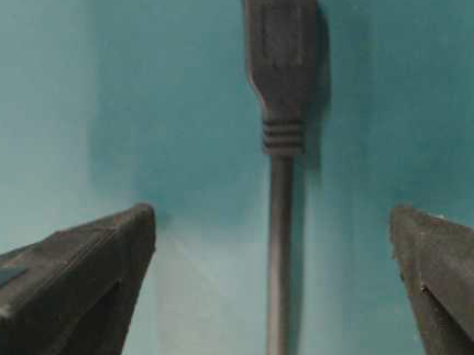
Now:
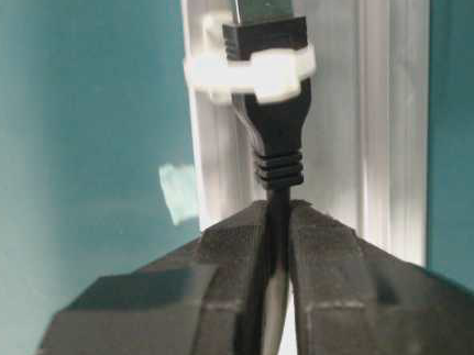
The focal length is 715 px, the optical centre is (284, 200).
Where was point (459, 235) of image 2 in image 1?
out of view
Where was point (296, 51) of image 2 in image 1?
moved
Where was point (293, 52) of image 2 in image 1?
moved
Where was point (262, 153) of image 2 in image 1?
moved
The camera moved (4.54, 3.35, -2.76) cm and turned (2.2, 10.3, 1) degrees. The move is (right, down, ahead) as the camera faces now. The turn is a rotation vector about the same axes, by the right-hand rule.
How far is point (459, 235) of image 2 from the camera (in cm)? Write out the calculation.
Same point in image 1: out of view, so can't triangulate
Depth by eye ≈ 22.2 cm
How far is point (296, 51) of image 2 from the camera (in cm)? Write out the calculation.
Same point in image 1: it moved, so can't triangulate
Depth by eye ≈ 15.4 cm
